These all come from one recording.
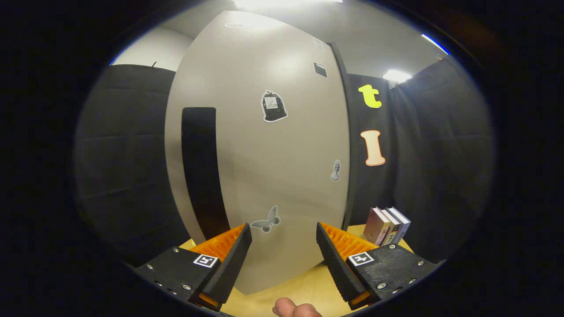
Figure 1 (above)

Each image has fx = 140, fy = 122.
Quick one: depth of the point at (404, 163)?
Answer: 32.1 inches or so.
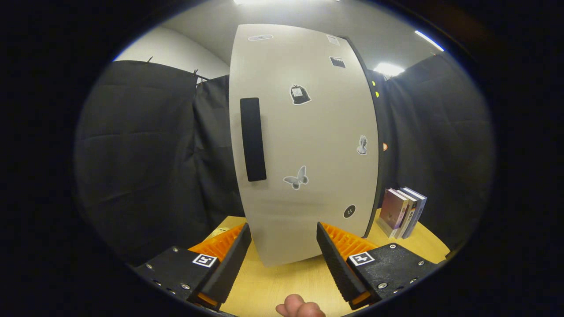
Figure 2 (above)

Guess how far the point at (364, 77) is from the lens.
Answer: Roughly 11.0 inches.
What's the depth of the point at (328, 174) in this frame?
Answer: Its depth is about 10.5 inches.
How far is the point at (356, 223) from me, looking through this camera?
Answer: Maybe 13.0 inches.
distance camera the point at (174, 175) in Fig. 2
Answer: Maybe 29.7 inches.
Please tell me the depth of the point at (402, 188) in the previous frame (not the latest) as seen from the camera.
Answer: Its depth is about 31.8 inches.
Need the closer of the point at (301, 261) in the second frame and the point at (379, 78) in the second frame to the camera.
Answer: The point at (301, 261) in the second frame sits closer.
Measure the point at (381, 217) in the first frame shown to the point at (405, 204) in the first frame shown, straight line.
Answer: Just about 24.7 inches.
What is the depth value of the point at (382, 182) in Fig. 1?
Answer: That's 36.0 inches.
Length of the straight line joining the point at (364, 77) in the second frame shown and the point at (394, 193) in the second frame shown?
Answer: ~20.6 inches
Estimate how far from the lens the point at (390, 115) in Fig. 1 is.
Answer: It's 36.2 inches away.
